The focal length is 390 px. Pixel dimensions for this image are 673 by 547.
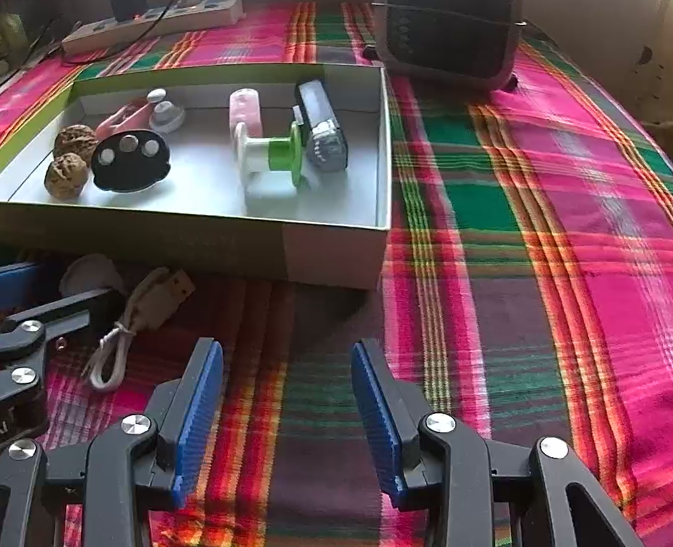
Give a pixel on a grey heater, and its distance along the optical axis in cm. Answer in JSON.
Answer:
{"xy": [447, 5], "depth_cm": 22.9}

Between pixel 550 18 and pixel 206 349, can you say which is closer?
pixel 206 349

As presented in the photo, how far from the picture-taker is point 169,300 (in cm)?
14.7

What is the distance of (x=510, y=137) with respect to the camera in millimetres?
243

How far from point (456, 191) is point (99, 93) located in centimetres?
26.5

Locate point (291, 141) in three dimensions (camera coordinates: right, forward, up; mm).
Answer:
(-21, 178, 62)

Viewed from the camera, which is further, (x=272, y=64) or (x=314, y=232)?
(x=272, y=64)

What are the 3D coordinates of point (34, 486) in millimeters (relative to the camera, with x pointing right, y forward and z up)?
(-55, 49, -42)

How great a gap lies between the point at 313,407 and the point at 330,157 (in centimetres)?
12.3

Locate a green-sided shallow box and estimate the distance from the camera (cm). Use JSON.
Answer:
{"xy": [184, 243], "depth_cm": 14.6}

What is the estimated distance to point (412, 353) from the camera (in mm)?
146

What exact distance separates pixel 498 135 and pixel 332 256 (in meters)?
0.17

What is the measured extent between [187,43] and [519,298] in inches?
15.93

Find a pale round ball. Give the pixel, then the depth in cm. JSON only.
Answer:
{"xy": [89, 272], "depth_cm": 14.4}

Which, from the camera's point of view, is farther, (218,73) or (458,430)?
(218,73)

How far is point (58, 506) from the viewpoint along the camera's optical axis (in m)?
0.06

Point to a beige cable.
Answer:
[153, 302]

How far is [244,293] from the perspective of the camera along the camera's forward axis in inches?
6.27

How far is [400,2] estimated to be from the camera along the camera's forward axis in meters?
0.24

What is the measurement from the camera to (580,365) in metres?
0.14

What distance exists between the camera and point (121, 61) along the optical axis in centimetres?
34.2
